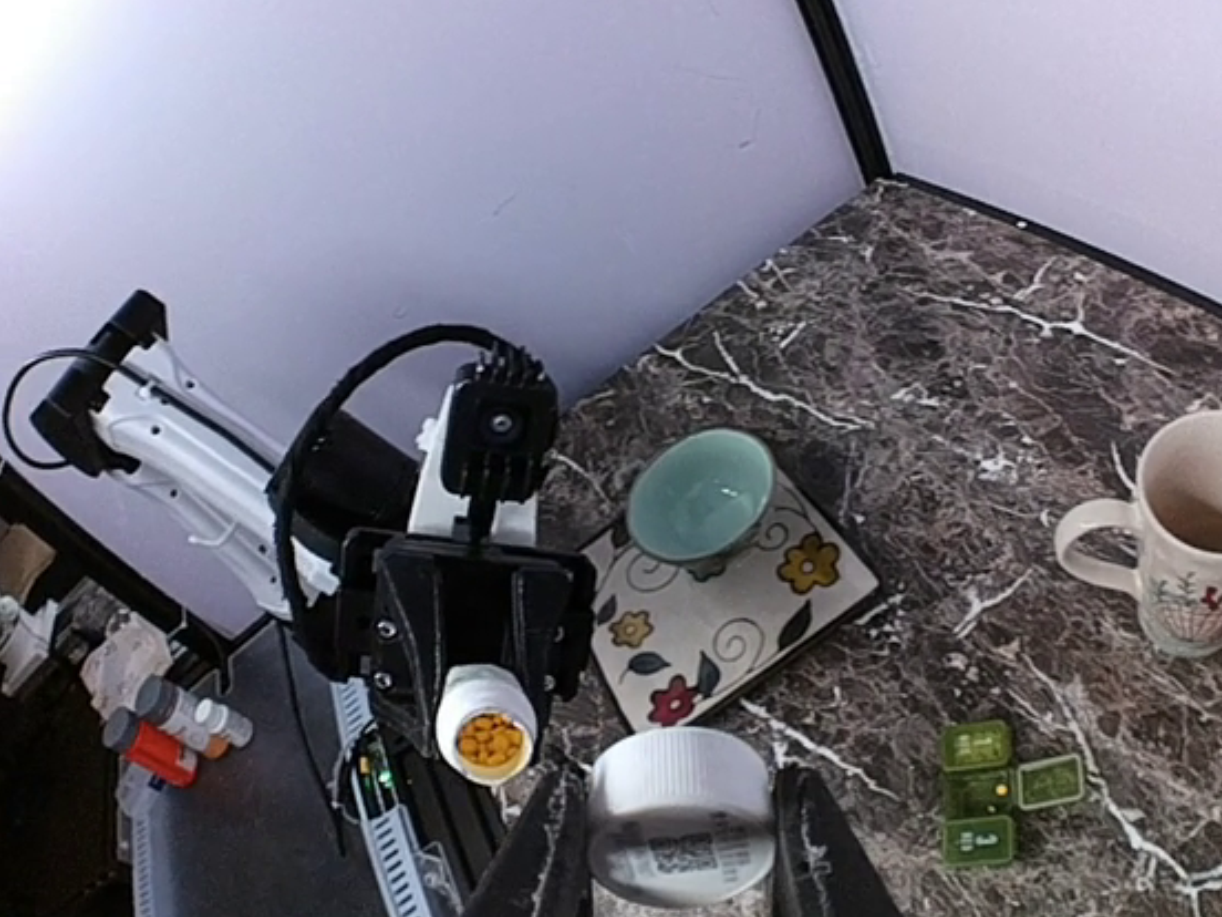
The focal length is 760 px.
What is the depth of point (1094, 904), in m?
0.32
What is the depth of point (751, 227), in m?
0.89
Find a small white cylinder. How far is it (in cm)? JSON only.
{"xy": [483, 692], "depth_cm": 19.1}
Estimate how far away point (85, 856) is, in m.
0.62
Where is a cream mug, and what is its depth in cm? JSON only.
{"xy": [1220, 483], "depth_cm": 34.9}
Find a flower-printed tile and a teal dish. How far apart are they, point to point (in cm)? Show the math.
Flower-printed tile: pixel (685, 643), depth ≈ 54.7 cm
Teal dish: pixel (700, 503), depth ≈ 58.3 cm
Offset across the image ≈ 10.2 cm
Depth offset = 58.3 − 54.7 = 3.6 cm
Total distance = √(offset across the image² + depth offset²) = √(10.2² + 3.6²) = 10.8 cm
